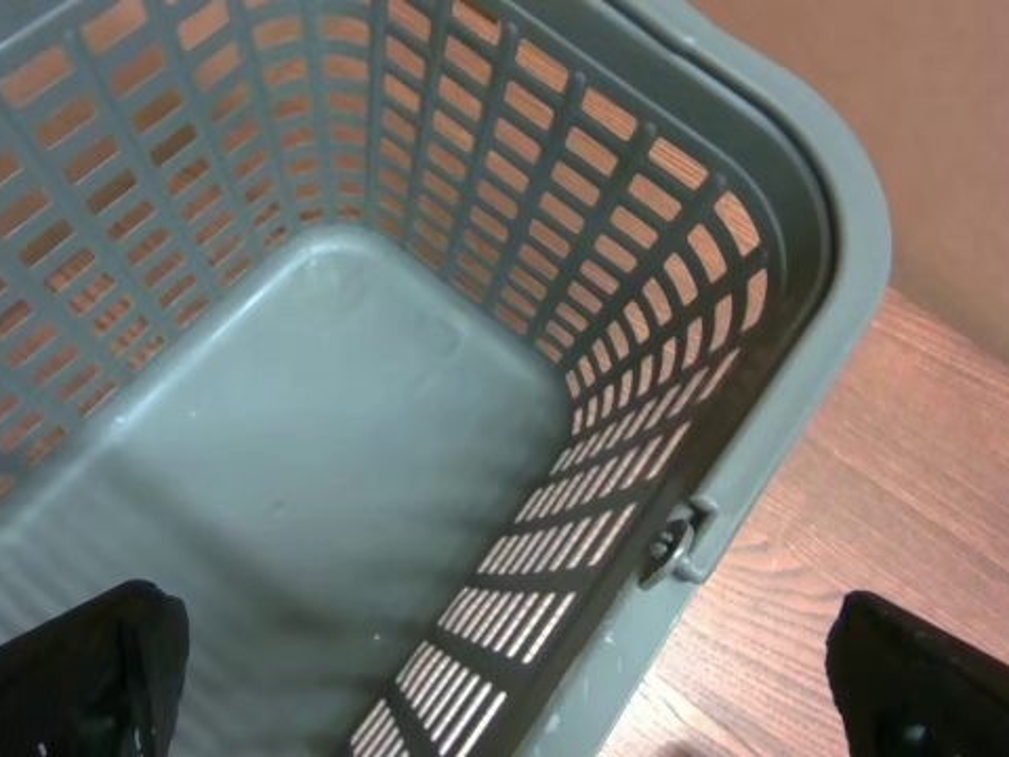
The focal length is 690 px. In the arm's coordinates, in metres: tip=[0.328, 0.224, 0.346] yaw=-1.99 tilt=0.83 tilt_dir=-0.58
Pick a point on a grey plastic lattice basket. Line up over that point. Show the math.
Grey plastic lattice basket: at (402, 272)
Spot straight below the gripper: (398, 633)
Gap right in the image: about -0.013 m
Gap up in the image: about 0.238 m
Image right, in the arm's axes = (cos(yaw), sin(yaw)) = (cos(-1.99), sin(-1.99)) = (-0.407, -0.913)
Image up, in the arm's axes = (-sin(yaw), cos(yaw)) = (0.913, -0.407)
Move = gap right * image right + gap up * image up = -0.013 * (-0.407, -0.913) + 0.238 * (0.913, -0.407) = (0.223, -0.085) m
Target = tip + move = (0.328, 0.224) + (0.223, -0.085) = (0.551, 0.139) m
Distance to move = sqrt(0.223^2 + (-0.085)^2) = 0.239 m
Lined up to begin with (within 0.02 m)? 0.239 >= 0.02, so no
